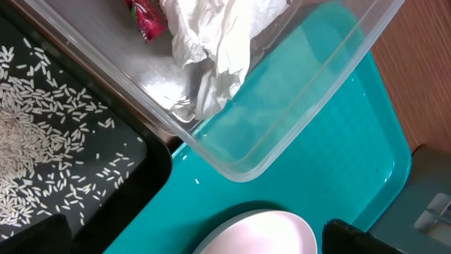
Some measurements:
the depth at the red wrapper located at [149, 18]? Give it in millimetres. Leave out the unit.
160
To center the gripper on the red wrapper located at [149, 18], go left or right?
left
image from the wrist: is it up or down to get on the red wrapper located at [149, 18]
up
